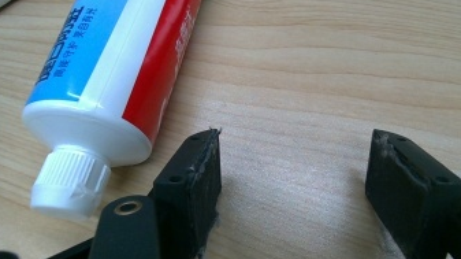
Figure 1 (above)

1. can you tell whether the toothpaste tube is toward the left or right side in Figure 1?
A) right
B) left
B)
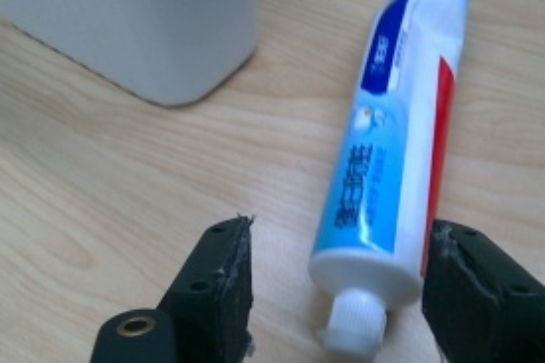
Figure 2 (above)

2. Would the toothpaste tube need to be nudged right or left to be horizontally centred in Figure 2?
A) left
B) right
A)
